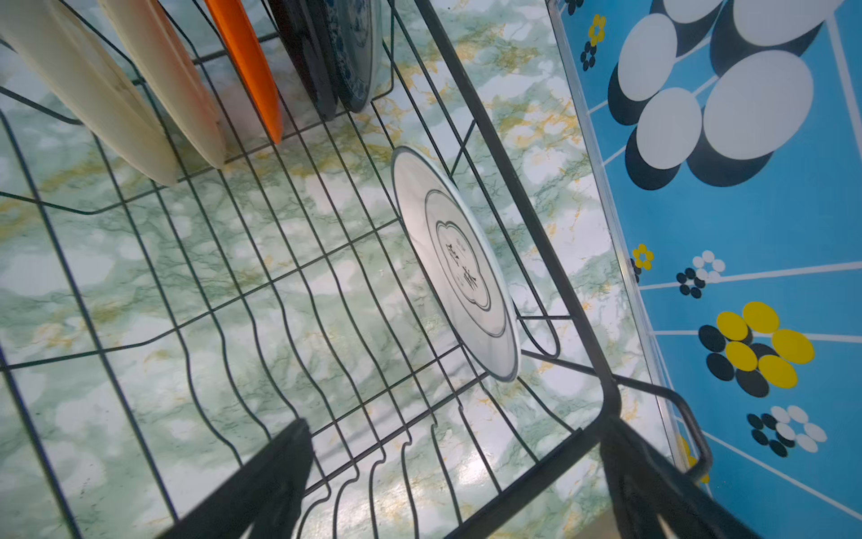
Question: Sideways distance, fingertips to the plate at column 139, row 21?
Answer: 18.1 cm left.

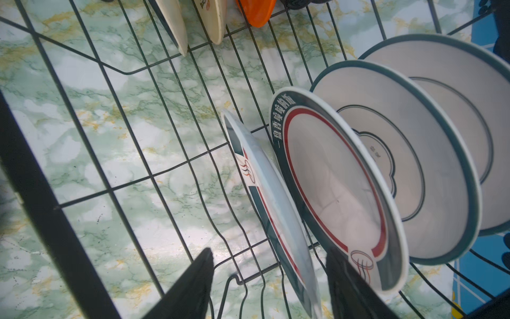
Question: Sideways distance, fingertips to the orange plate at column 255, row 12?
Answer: 1.3 cm left.

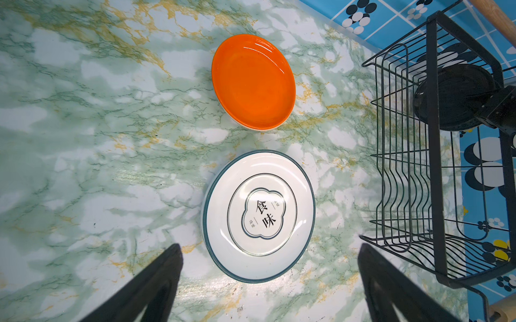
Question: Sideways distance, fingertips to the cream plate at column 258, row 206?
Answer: 1.2 cm left.

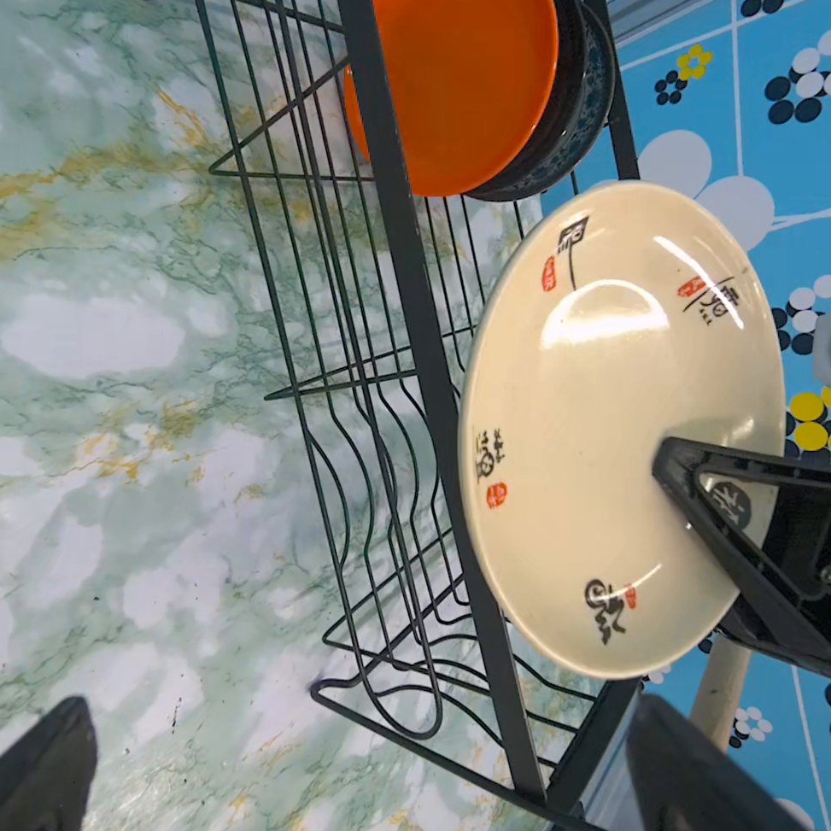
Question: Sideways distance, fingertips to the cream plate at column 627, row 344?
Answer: 10.7 cm right.

